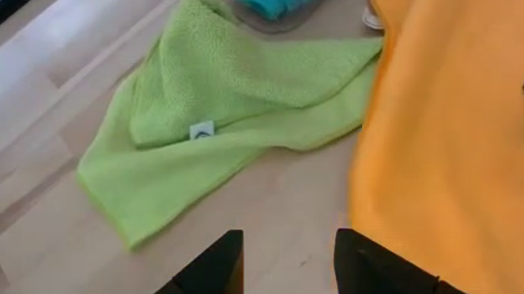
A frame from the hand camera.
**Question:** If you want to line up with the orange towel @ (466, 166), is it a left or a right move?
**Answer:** Right

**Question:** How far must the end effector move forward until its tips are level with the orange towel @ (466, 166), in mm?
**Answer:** 168 mm

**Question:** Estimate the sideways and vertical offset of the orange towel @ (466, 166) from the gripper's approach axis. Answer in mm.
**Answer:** 142 mm to the right, then 30 mm down

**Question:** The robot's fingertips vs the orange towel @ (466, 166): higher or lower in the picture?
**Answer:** Lower

